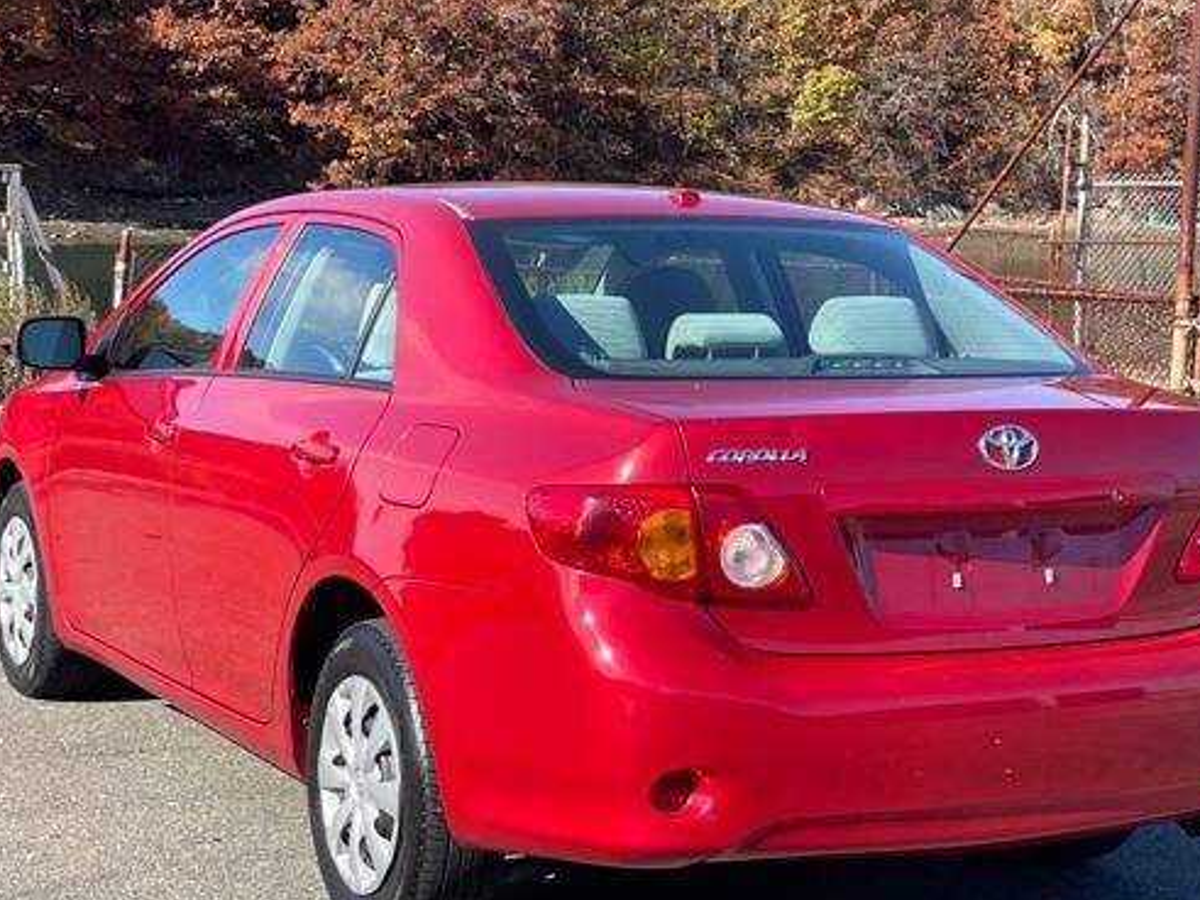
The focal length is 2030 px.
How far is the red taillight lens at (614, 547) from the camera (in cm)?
371.3
